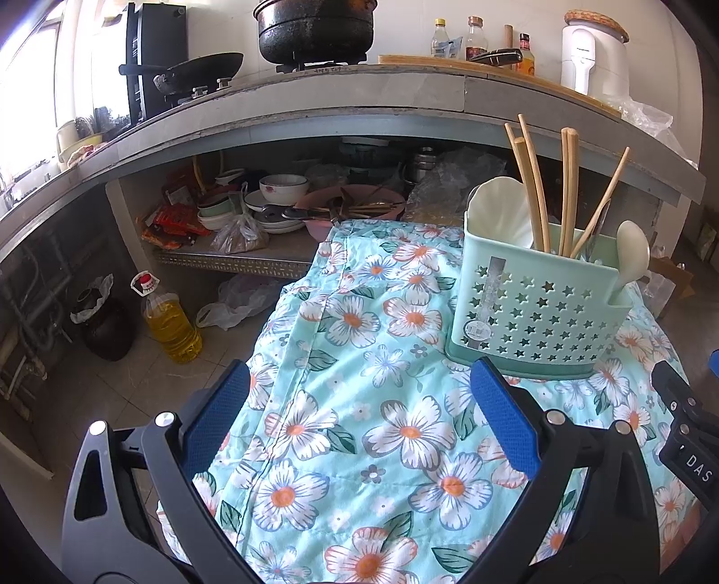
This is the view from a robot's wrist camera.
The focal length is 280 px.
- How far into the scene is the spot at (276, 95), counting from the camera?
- 13.5 inches
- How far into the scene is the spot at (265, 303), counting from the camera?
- 39.7 inches
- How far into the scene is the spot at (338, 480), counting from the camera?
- 6.9 inches
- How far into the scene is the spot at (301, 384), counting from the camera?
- 9.8 inches
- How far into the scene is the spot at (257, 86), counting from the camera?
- 13.2 inches
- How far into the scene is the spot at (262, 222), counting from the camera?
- 28.6 inches
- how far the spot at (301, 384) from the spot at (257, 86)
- 17.2 inches
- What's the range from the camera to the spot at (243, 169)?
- 39.5 inches
